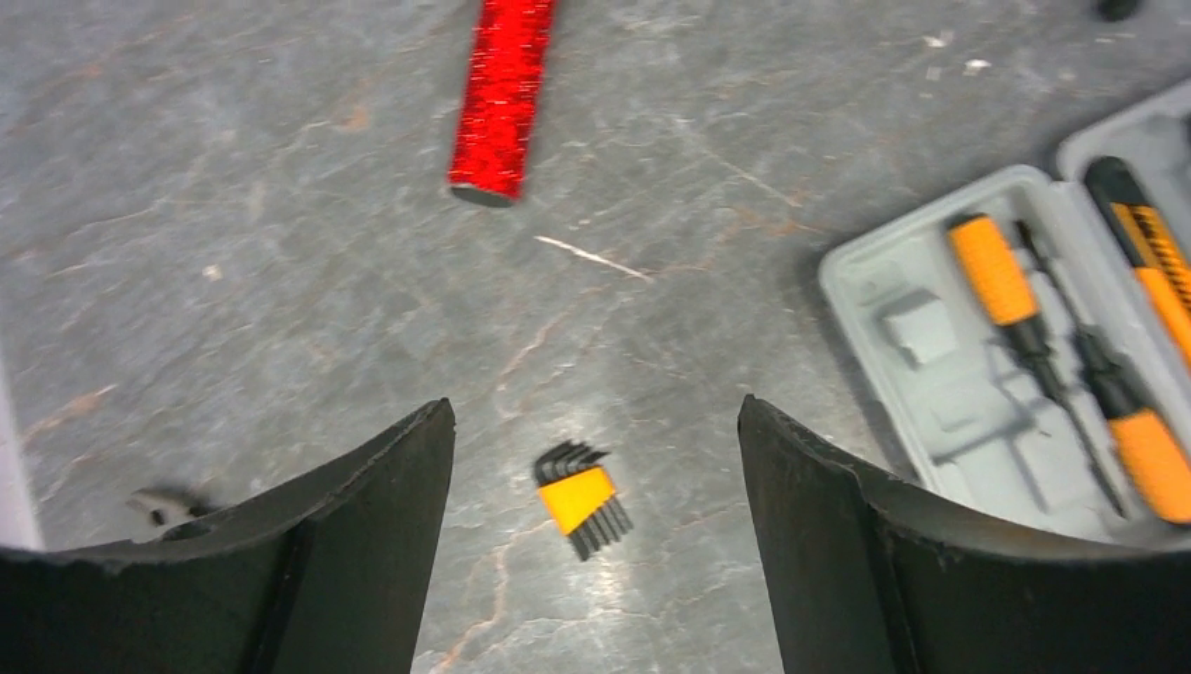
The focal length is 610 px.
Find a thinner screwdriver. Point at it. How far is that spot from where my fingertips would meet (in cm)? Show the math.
Where the fingertips would meet: at (597, 414), depth ≈ 14.9 cm
Thinner screwdriver: at (990, 266), depth ≈ 29.5 cm
Forward = object depth − fingertip depth = 29.5 − 14.9 = 14.6 cm
Right of the fingertips ≈ 19.0 cm
Down from the fingertips ≈ -5.4 cm
Straight-line distance = √(forward² + right² + down²) = √(14.6² + 19.0² + (-5.4)²) = 24.6 cm
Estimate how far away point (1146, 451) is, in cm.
28.3
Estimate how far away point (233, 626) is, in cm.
6.0
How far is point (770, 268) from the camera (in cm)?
32.9
